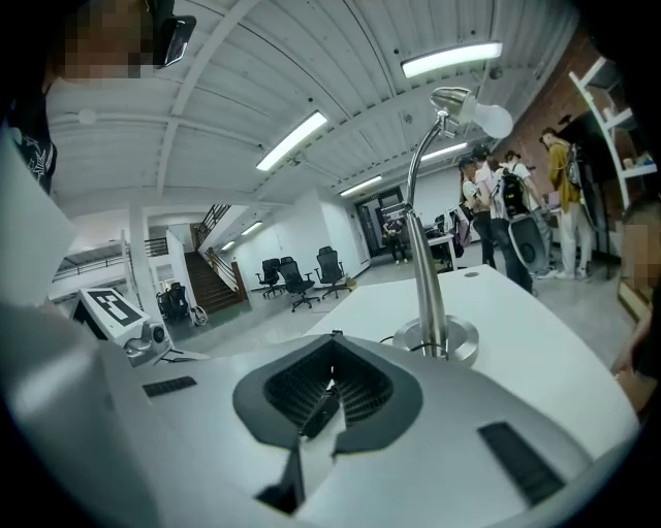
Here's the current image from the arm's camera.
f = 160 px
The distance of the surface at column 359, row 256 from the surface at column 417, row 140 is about 3.6 meters.
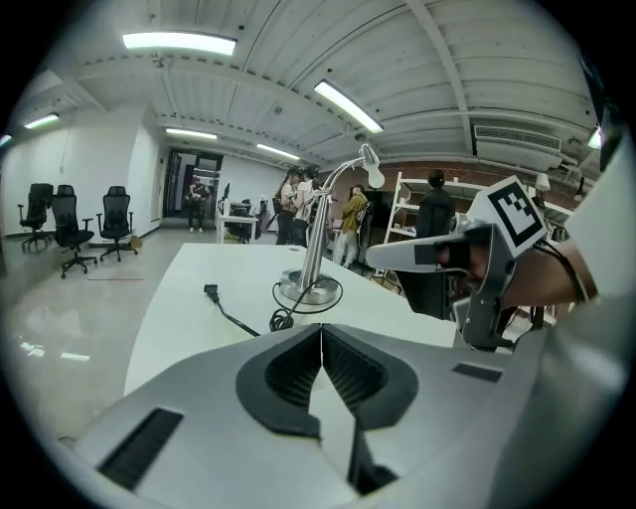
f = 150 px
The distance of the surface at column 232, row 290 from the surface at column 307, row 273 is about 0.2 meters.
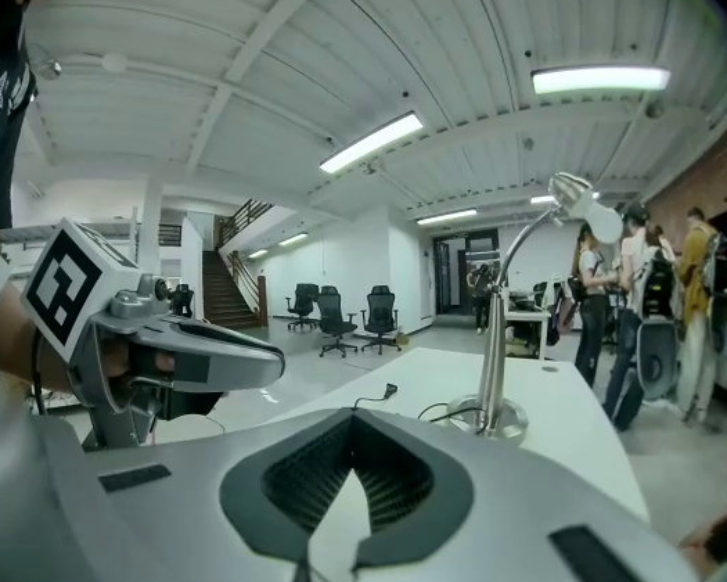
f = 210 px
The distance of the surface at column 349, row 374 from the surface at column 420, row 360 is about 2.1 meters.
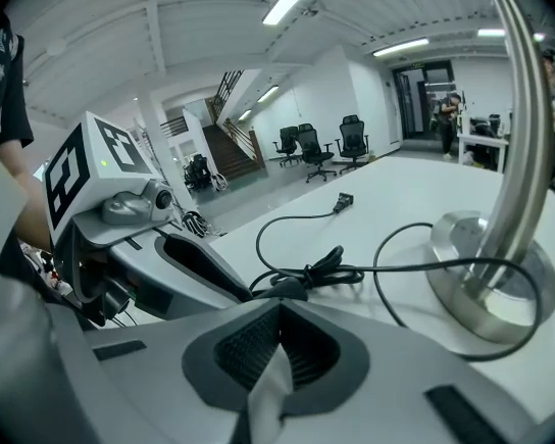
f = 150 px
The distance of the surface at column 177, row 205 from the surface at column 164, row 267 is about 2.8 meters.
